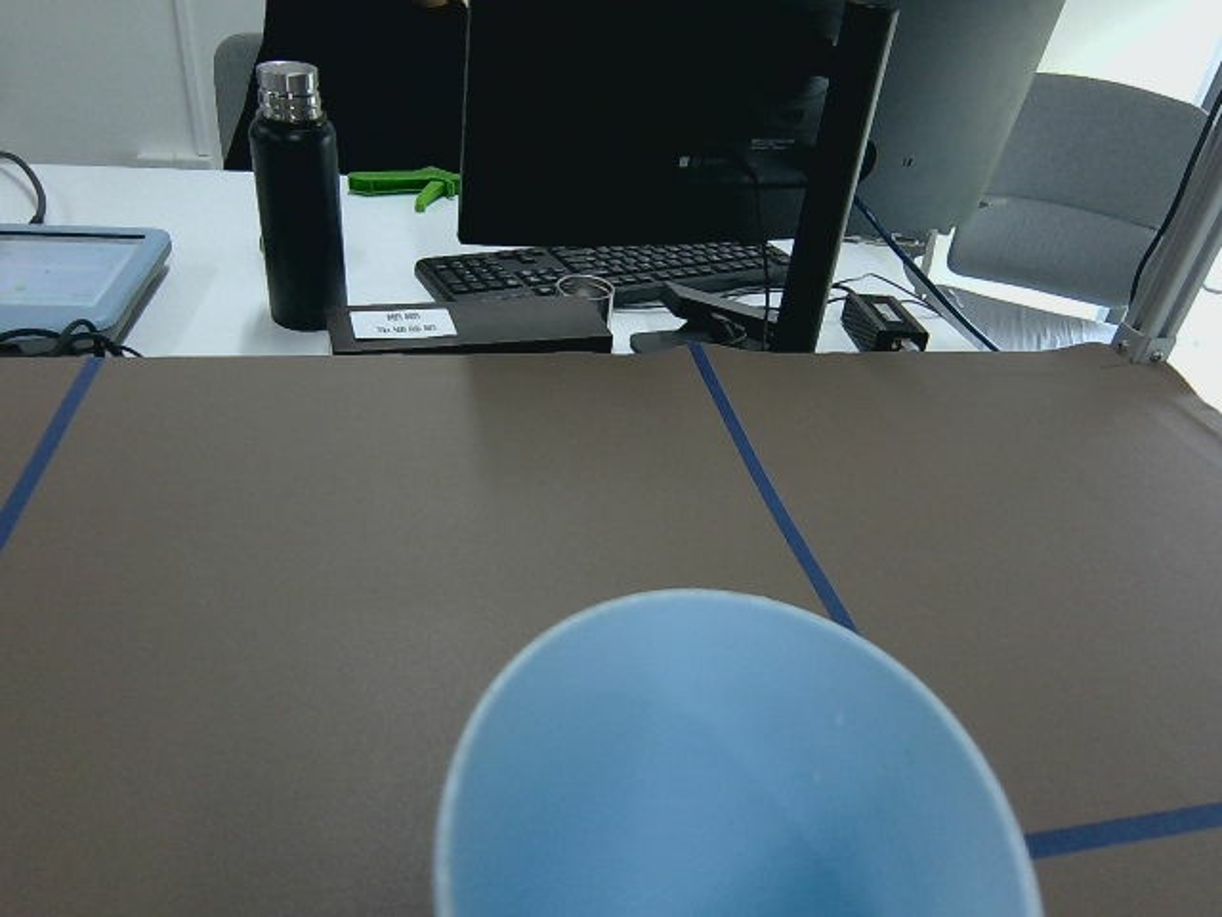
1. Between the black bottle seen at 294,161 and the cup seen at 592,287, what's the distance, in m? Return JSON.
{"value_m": 0.289}
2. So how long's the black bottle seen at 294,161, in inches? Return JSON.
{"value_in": 8.8}
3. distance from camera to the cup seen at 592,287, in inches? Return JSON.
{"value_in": 34.0}
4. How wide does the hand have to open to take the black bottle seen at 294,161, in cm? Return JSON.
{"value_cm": 6.6}
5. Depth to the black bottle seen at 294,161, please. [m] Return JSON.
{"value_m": 0.732}
